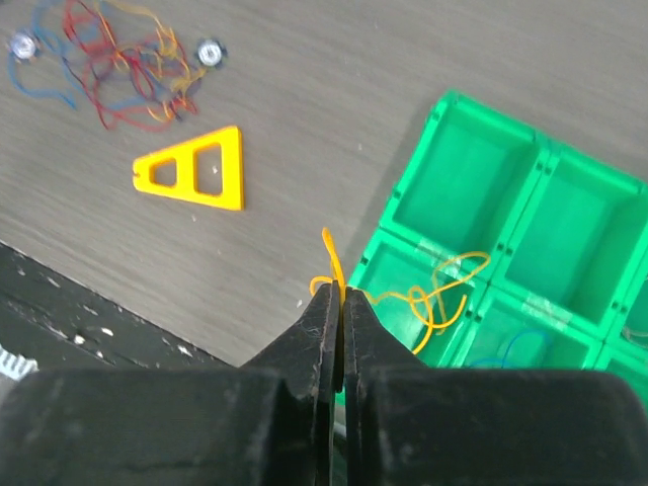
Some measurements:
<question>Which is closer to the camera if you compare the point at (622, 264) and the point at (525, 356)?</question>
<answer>point at (622, 264)</answer>
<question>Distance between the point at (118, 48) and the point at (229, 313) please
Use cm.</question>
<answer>35.6</answer>
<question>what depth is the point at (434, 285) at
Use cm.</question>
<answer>48.6</answer>
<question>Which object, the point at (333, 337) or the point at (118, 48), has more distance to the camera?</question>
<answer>point at (118, 48)</answer>
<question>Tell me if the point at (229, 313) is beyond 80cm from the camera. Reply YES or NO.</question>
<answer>NO</answer>
